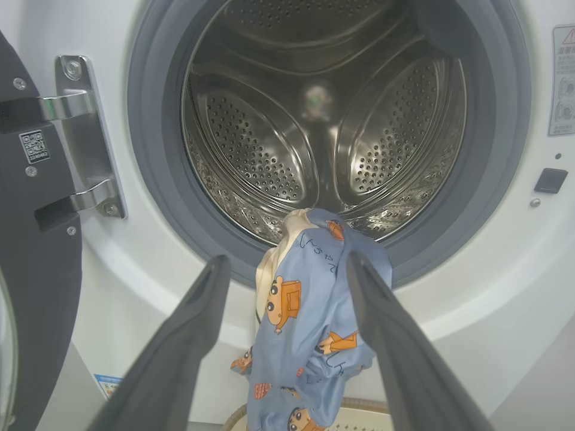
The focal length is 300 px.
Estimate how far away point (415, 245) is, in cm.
31.7
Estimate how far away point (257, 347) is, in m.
0.32
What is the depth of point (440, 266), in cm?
31.7
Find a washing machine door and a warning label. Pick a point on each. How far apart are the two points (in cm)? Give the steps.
Washing machine door: pixel (39, 281), depth ≈ 22.5 cm
Warning label: pixel (569, 78), depth ≈ 21.8 cm
Offset across the image ≈ 44.3 cm
Depth offset = 22.5 − 21.8 = 0.7 cm
Straight-line distance = √(offset across the image² + depth offset²) = √(44.3² + 0.7²) = 44.3 cm
